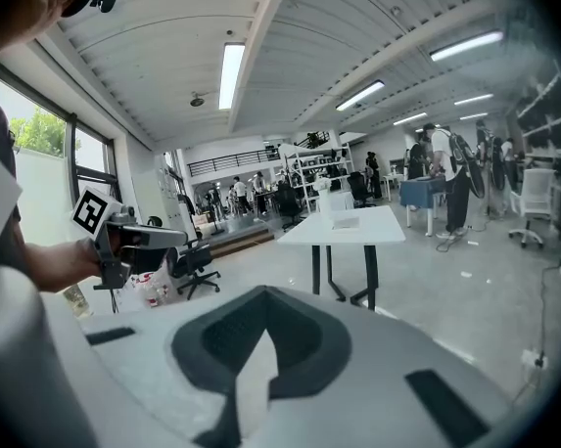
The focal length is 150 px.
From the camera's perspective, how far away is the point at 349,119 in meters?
4.063

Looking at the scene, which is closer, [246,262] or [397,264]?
[397,264]

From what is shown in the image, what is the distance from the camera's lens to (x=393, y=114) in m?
3.526

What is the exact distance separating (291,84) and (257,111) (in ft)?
3.203

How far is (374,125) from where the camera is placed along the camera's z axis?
4.275 metres

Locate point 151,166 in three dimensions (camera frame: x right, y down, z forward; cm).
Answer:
(-274.8, -120.1, 233.3)

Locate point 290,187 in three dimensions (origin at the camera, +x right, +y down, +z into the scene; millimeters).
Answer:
(256, -943, 3702)

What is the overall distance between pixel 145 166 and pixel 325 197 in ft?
10.589

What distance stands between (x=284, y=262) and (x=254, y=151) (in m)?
4.126

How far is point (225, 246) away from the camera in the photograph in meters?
3.108

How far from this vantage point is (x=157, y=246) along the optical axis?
174 millimetres

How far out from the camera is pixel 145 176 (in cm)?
159.4

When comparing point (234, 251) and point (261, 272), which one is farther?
point (234, 251)

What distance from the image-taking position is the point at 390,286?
1.192 meters

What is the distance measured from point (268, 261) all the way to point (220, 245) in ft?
4.593

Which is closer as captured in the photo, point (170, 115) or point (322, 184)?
point (322, 184)

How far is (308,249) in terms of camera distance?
2.415 m

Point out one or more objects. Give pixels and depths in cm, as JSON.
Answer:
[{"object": "case", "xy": [346, 223], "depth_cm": 85.9}]
